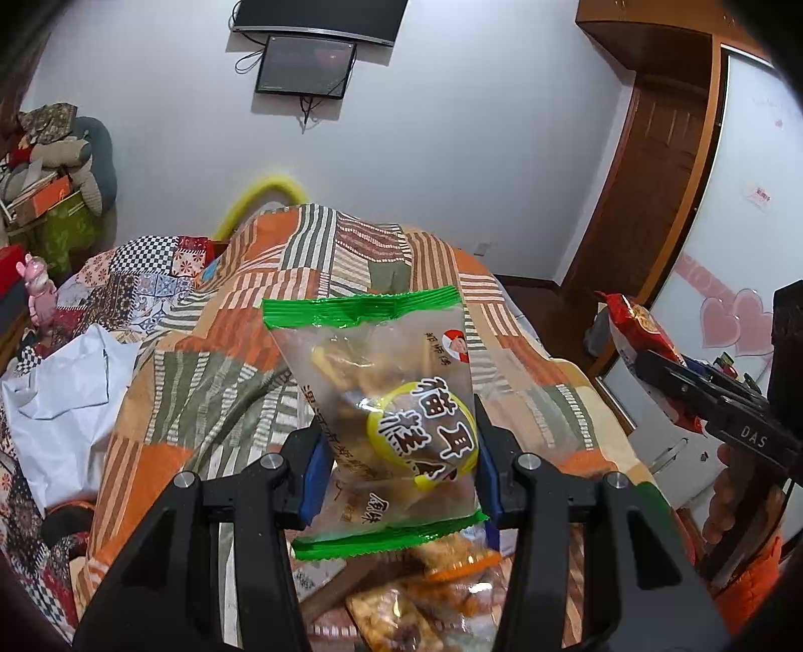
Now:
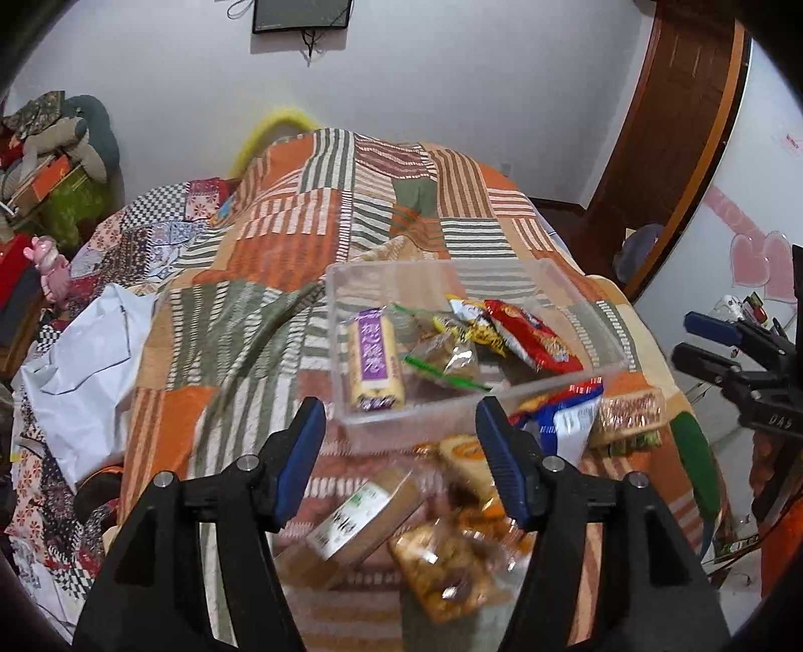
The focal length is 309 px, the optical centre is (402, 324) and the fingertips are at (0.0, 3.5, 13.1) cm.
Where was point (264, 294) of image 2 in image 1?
[241, 369]
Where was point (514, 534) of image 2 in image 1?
[458, 597]
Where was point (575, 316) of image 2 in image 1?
[533, 400]
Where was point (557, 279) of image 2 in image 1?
[519, 364]
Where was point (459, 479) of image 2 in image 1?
[410, 548]
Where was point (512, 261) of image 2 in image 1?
[476, 347]
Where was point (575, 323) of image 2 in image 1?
[533, 407]
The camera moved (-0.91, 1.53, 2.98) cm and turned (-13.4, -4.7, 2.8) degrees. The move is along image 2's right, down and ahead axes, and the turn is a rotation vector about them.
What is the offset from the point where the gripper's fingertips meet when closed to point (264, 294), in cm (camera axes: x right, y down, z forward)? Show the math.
In image 1: (241, 369)
Lens distortion: too large to triangulate
Depth by eye ~ 30.0 cm
Right of the camera ~ -14.5 cm
Down from the camera ~ -3.1 cm
Offset = (right, down, depth) - fingertips = (-14.5, -3.1, 30.0) - (0.0, 3.5, 13.1) = (-14.5, -6.6, 16.9) cm
Would the fingertips close on that exact spot? no
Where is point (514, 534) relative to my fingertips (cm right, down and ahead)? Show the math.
In image 1: (458, 597)
Lens distortion: too large to triangulate
Depth by eye ~ 14.2 cm
Right of the camera ~ 6.6 cm
Down from the camera ~ 12.4 cm
Offset = (right, down, depth) - fingertips = (6.6, 12.4, 14.2) - (0.0, 3.5, 13.1) = (6.6, 8.9, 1.1) cm
Would the fingertips close on that exact spot? no
